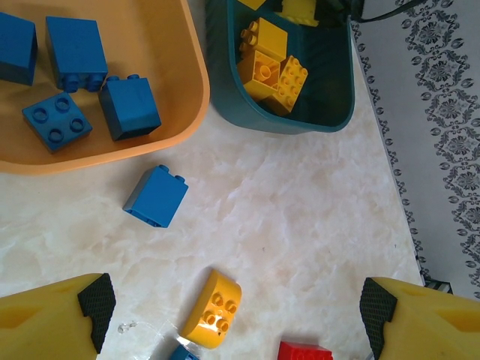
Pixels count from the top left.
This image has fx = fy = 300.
Input: If the blue lego at (73,41) were pushed directly away from the yellow lego at (208,322), would it move to the left or right in the image?
Output: left
Input: If the yellow lego at (208,322) and the blue lego at (73,41) exchange spots in this image, where does the blue lego at (73,41) sit relative to the yellow lego at (208,322), left or right?
Output: right
Input: Would a sideways shift to the camera's left take the gripper toward or away from the blue brick at (19,48)?
Output: toward
